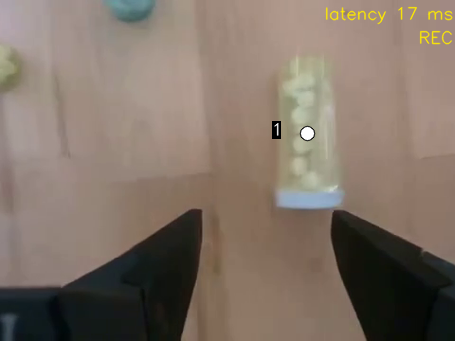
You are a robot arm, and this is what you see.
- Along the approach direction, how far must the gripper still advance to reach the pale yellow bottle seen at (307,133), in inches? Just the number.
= 1.8
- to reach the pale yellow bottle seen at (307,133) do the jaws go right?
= Yes.
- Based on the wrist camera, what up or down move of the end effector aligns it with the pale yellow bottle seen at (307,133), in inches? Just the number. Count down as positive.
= -0.9
